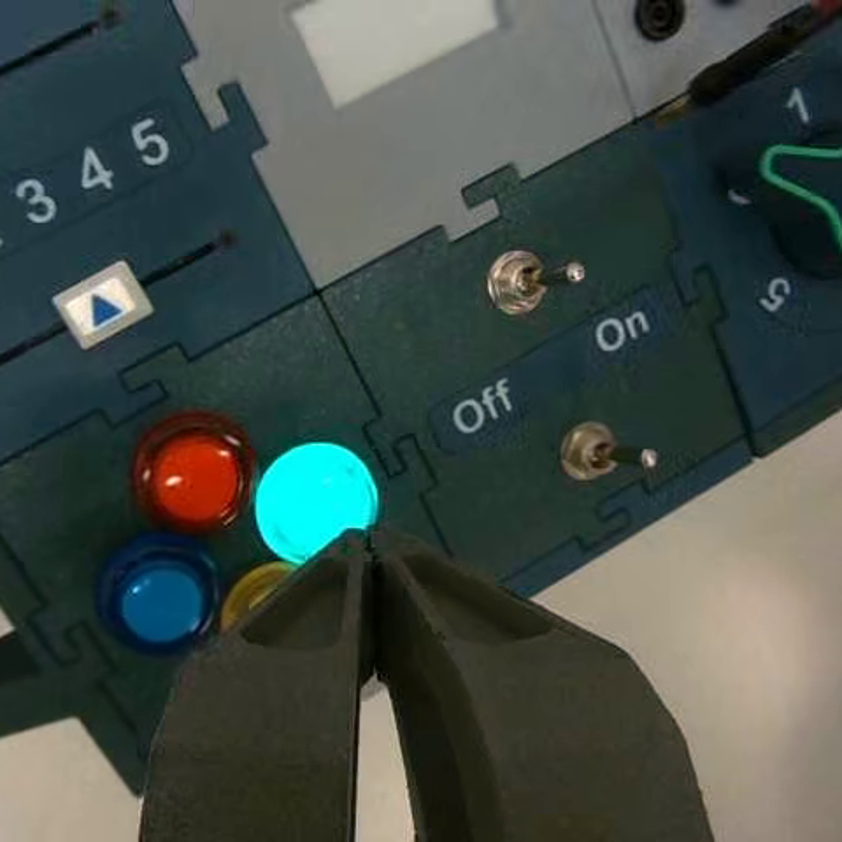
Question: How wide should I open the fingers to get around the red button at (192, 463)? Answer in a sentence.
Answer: I'd say 2.8 centimeters.

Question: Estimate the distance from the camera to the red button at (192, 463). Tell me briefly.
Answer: 18.6 centimeters from the camera.

